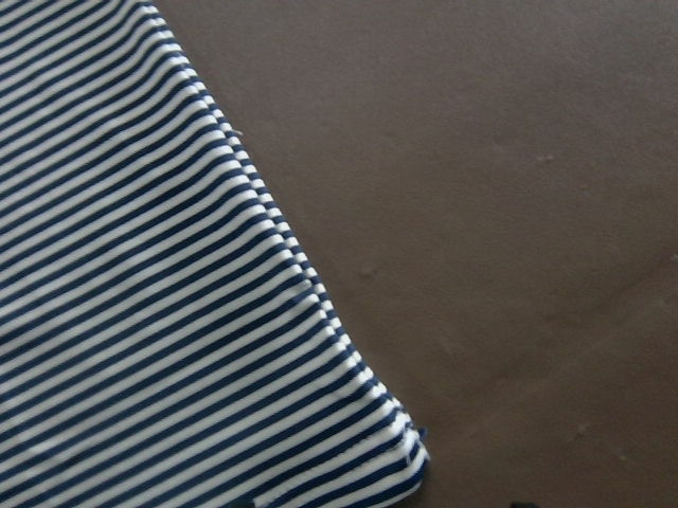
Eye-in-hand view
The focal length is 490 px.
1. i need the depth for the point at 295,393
It's about 16.7 cm away.
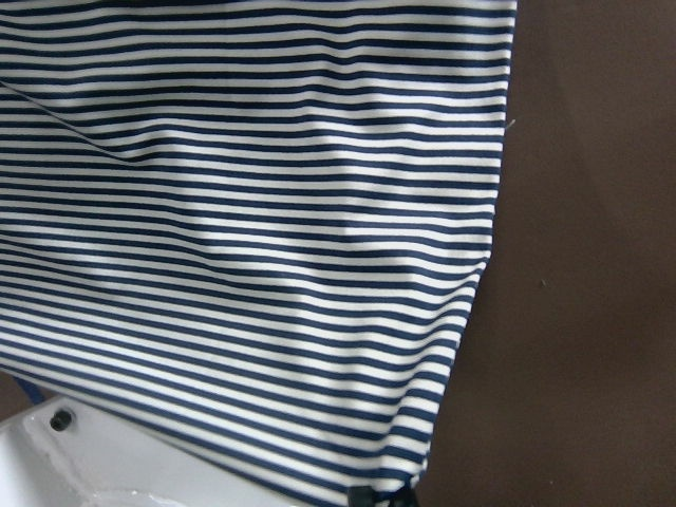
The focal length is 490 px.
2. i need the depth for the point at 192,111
It's about 23.9 cm away.
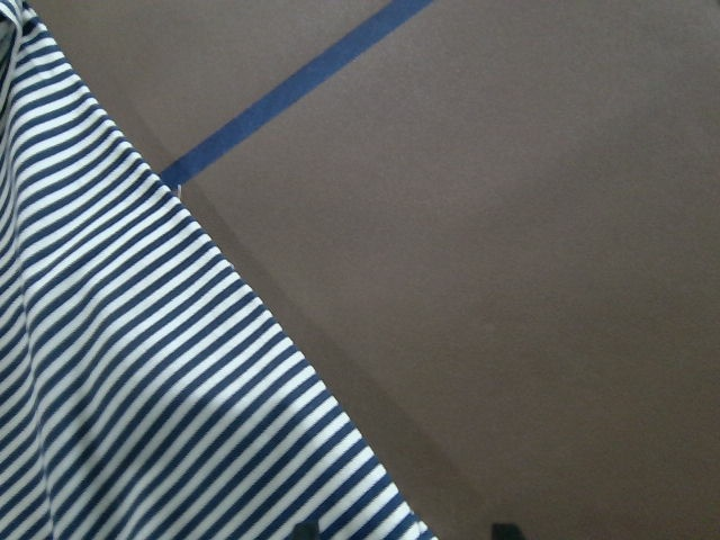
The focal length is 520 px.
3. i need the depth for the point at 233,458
It's about 17.0 cm away.
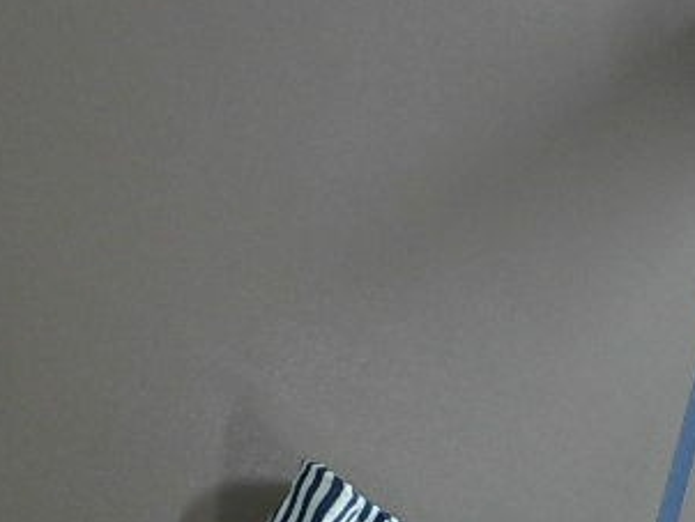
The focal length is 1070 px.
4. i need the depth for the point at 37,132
It's about 29.6 cm away.
